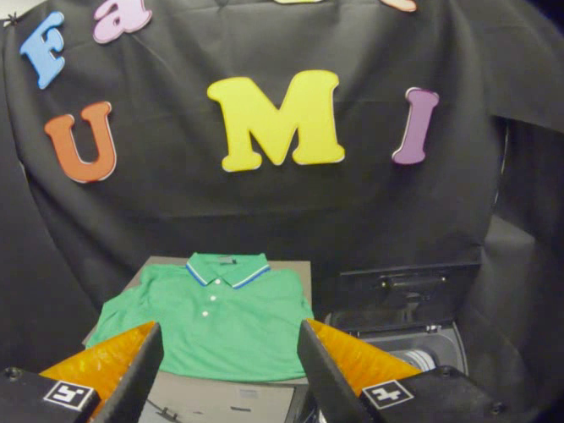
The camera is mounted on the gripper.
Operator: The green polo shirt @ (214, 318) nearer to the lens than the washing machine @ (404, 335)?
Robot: Yes.
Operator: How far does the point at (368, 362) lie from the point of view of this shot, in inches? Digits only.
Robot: 3.7
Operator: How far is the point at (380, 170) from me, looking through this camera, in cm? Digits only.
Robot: 81.0
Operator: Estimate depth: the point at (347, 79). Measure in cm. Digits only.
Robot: 65.1
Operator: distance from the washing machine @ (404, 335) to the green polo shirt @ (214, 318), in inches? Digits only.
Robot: 18.4
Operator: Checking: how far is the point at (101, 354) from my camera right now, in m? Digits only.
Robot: 0.082
